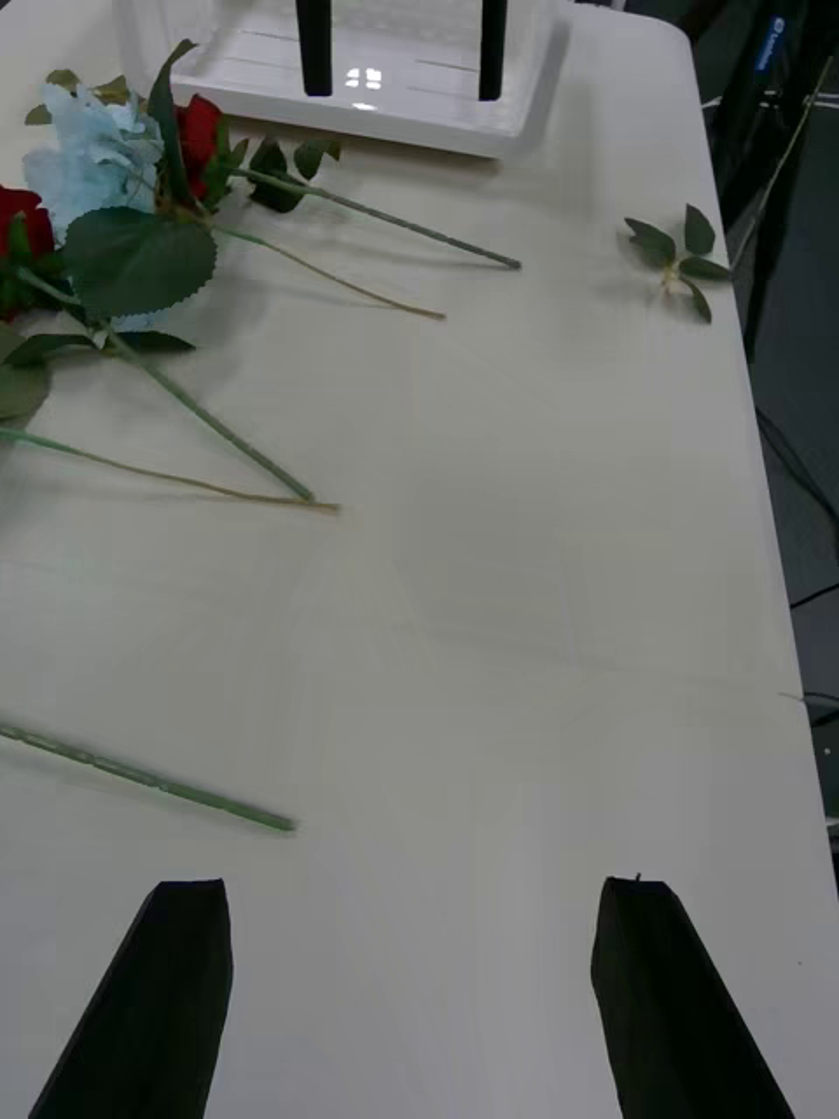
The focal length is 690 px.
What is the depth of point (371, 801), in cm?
32.5
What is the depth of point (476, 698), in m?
0.357
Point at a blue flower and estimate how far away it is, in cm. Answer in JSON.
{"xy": [97, 152], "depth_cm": 44.6}
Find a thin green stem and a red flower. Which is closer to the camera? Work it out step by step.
Thin green stem: pixel (25, 736), depth: about 32.4 cm
Red flower: pixel (200, 126), depth: about 50.3 cm
Comparison: 32.4 < 50.3
Answer: thin green stem
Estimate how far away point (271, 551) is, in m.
0.390
